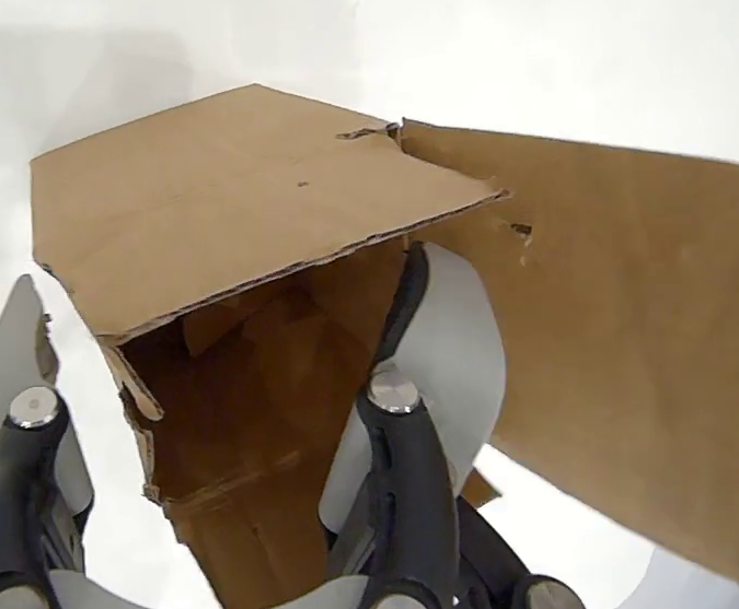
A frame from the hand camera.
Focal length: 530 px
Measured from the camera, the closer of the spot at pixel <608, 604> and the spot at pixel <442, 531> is the spot at pixel <442, 531>.
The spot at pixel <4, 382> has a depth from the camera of 8.3 cm.
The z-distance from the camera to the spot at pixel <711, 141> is 30.0 cm.
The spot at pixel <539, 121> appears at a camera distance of 23.9 cm.
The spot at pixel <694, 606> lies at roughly 329.3 cm from the camera.
